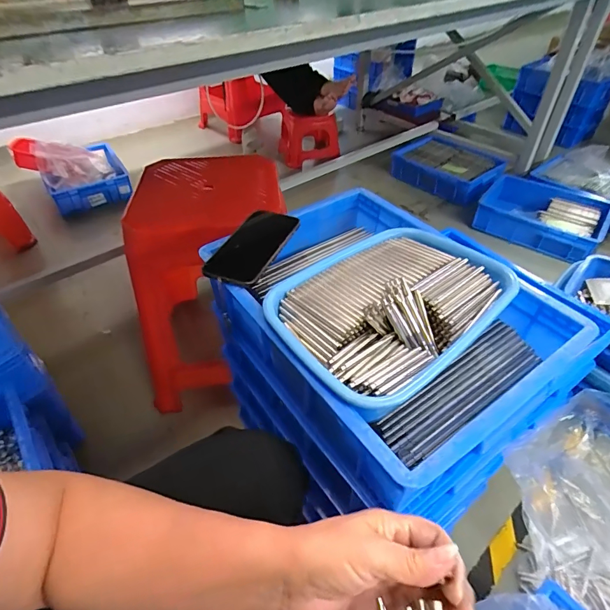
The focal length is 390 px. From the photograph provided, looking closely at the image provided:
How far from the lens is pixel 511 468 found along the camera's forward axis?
77.3 cm

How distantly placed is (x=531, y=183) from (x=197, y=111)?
1720 mm

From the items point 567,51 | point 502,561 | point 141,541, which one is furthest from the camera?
point 567,51

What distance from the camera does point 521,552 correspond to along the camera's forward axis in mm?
728

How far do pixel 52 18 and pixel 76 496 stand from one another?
544 mm

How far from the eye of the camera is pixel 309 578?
0.260m

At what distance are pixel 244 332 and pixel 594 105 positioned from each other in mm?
2262

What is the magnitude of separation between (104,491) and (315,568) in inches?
7.20

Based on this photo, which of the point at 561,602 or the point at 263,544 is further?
the point at 561,602

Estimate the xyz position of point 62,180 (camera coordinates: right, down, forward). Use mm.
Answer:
(-911, -468, 1482)

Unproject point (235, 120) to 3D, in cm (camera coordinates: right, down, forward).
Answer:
(-36.3, -96.3, 205.1)

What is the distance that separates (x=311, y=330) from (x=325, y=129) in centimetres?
172.6

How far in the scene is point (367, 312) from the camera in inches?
17.43

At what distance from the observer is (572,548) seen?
2.340 feet

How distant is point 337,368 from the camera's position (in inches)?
15.95

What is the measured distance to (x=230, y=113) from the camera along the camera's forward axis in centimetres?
200.7

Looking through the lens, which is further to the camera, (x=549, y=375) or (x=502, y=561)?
(x=502, y=561)

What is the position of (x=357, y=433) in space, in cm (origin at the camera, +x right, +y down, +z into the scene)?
(4.7, 11.6, 35.5)

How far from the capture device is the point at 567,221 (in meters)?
1.424

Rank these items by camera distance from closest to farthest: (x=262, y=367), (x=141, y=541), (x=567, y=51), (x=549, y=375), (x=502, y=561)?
1. (x=141, y=541)
2. (x=549, y=375)
3. (x=262, y=367)
4. (x=502, y=561)
5. (x=567, y=51)

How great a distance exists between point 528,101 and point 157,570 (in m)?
2.595

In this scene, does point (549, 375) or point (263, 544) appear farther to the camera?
point (549, 375)

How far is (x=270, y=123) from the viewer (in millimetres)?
2138
